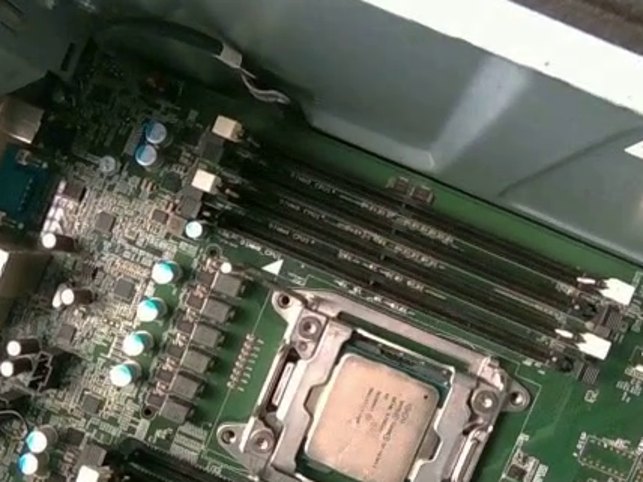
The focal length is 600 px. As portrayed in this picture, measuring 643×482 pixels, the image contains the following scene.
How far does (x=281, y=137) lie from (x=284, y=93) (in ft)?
0.076

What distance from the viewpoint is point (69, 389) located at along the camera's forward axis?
228 mm

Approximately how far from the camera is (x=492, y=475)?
0.217m

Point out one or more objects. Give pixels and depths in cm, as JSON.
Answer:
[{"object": "thin silvery cpu cover", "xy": [283, 383], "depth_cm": 21.9}, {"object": "motherboard", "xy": [564, 427], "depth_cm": 21.6}, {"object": "small pale silver-grey cpu", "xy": [373, 415], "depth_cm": 21.2}]

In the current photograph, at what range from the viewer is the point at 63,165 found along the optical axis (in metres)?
0.231

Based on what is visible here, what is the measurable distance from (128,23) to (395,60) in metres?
0.086

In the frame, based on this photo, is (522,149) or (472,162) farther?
(472,162)

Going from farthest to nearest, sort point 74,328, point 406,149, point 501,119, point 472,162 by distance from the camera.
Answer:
1. point 74,328
2. point 406,149
3. point 472,162
4. point 501,119

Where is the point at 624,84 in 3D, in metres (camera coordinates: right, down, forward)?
(0.037, -0.019, 0.073)

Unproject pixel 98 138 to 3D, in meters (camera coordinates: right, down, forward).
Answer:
(-0.085, -0.039, 0.231)

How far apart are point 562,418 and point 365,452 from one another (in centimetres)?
7.5

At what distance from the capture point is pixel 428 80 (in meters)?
0.133

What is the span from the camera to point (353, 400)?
21.3 cm

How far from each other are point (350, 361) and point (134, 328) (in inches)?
3.29

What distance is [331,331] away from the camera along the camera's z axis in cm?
21.5

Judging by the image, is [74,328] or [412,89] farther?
[74,328]

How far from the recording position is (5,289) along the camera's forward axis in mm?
208

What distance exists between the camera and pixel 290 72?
0.586 feet
